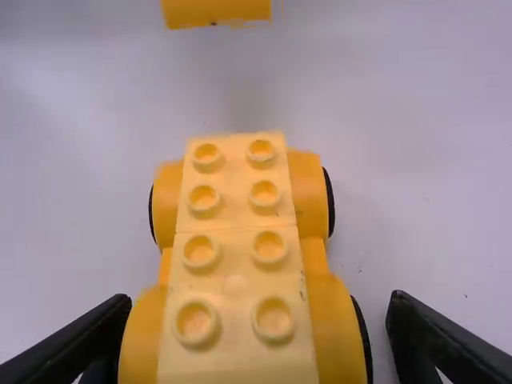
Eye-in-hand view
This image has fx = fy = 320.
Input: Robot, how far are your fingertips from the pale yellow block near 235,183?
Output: roughly 3.9 centimetres
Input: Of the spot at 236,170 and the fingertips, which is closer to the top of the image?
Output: the spot at 236,170
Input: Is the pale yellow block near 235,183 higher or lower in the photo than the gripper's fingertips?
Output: higher
